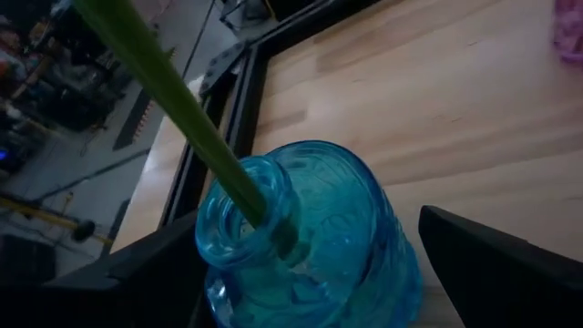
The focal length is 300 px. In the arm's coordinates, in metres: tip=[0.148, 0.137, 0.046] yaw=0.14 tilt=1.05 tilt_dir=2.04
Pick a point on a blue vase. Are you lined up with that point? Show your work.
Blue vase: at (301, 246)
Where the gripper would land if lowered straight down: (320, 218)
Error right in the image ≈ 0.002 m
Error up in the image ≈ -0.017 m
Image right, in the arm's axes = (cos(yaw), sin(yaw)) = (cos(0.14), sin(0.14)) = (0.990, 0.140)
Image up, in the arm's axes = (-sin(yaw), cos(yaw)) = (-0.140, 0.990)
Move = error right × image right + error up × image up = 0.002 × (0.990, 0.140) + (-0.017) × (-0.140, 0.990) = (0.004, -0.017) m
Goal = tip + move = (0.148, 0.137) + (0.004, -0.017) = (0.152, 0.120) m
Distance to move = √(0.004² + (-0.017)²) = 0.017 m
Lined up (within 0.02 m)? 0.017 < 0.02, so yes
